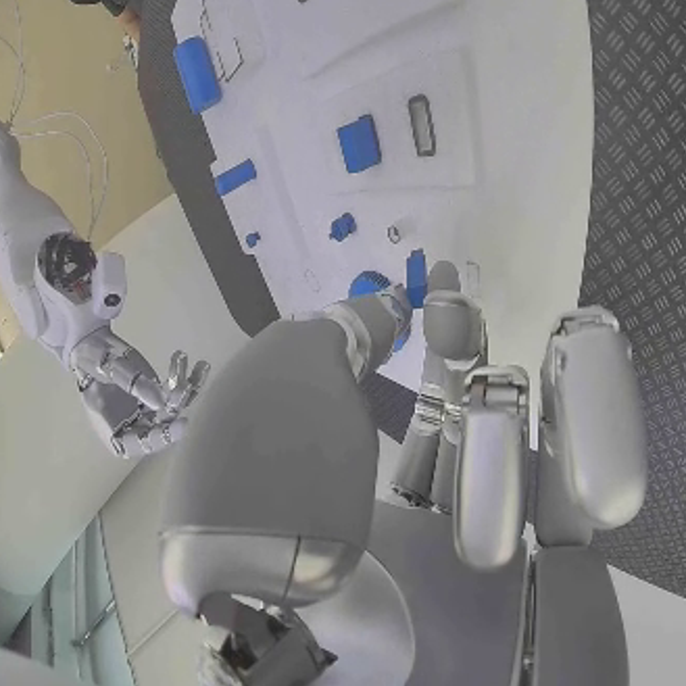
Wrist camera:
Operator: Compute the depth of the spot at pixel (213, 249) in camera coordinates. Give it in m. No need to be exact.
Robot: approximately 0.56 m
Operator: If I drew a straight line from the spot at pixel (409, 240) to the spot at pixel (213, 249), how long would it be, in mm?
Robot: approximately 513 mm
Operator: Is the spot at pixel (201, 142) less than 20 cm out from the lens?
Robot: no
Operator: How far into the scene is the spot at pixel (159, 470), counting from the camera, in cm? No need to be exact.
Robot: approximately 133 cm
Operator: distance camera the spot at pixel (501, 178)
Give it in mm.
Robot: approximately 107 mm
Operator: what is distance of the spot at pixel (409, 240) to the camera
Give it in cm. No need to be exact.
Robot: approximately 17 cm
